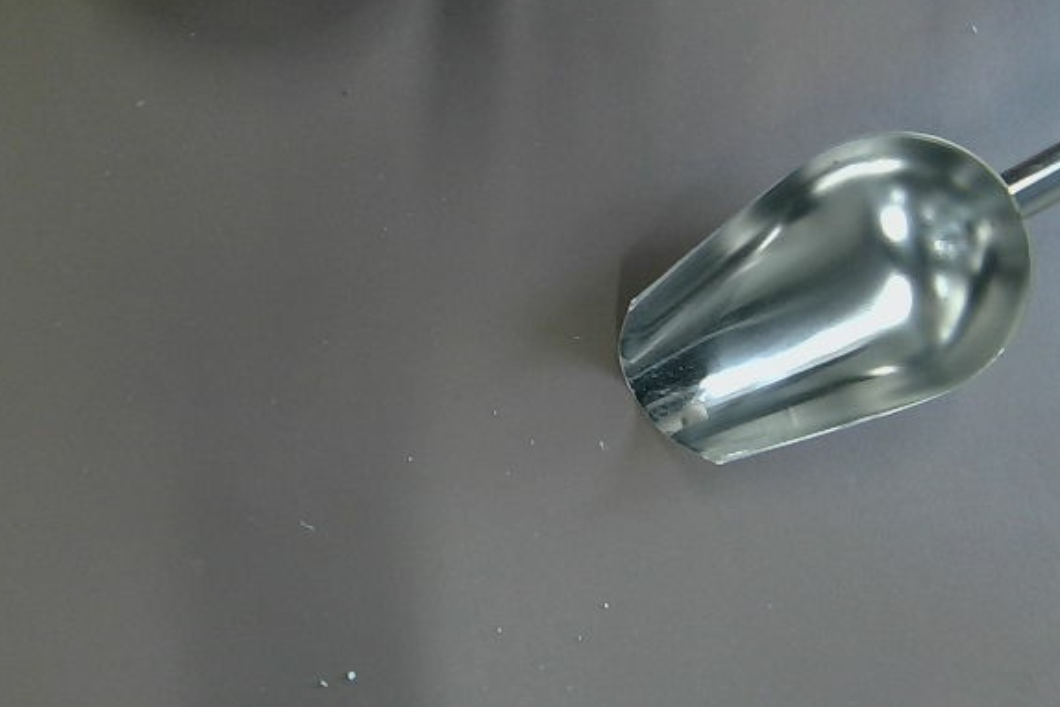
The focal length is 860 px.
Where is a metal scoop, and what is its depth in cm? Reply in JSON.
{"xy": [820, 298], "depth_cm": 31.9}
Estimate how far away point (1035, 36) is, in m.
0.346
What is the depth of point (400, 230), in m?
0.334
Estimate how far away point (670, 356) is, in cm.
32.7
